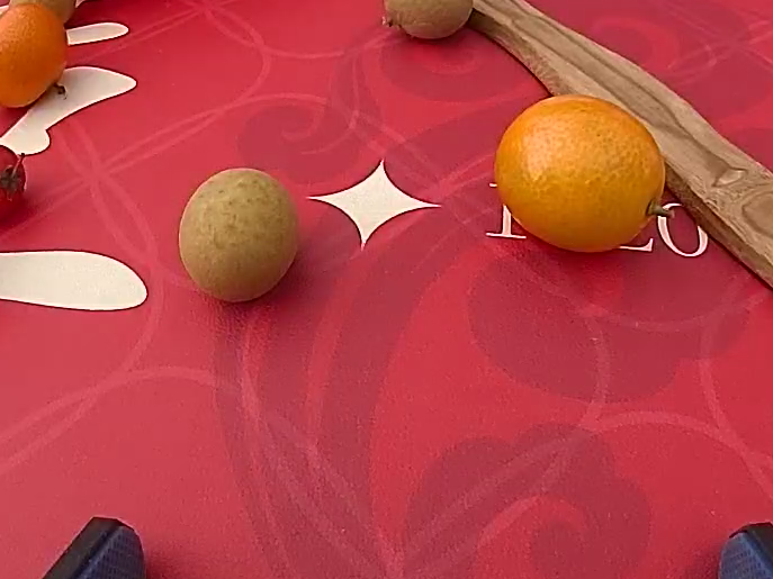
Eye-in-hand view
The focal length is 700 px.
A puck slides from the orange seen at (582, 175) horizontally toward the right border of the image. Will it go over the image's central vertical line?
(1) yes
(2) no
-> (2) no
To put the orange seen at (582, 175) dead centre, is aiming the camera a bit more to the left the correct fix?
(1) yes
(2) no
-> (2) no
